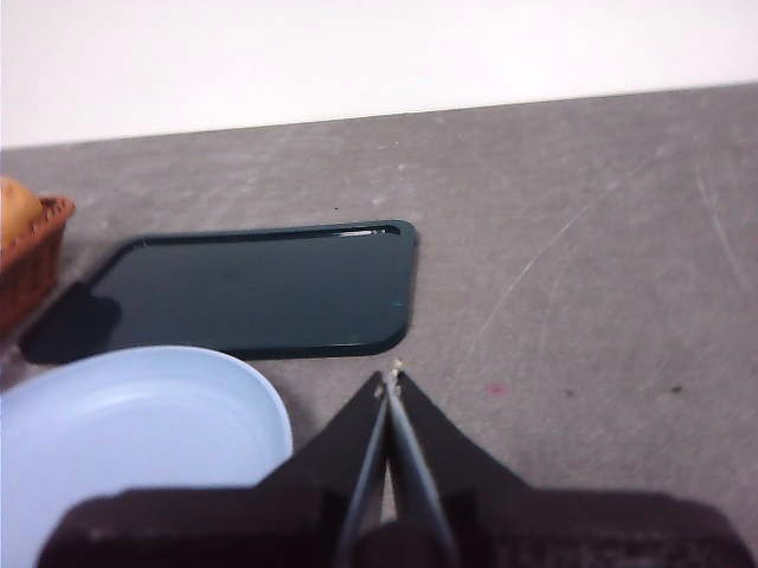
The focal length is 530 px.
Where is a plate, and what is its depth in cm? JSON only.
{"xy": [146, 417], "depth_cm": 30.5}
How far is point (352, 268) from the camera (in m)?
0.40
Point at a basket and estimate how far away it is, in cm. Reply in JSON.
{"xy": [30, 257], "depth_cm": 36.8}
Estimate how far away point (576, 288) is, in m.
0.35
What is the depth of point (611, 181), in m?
0.48
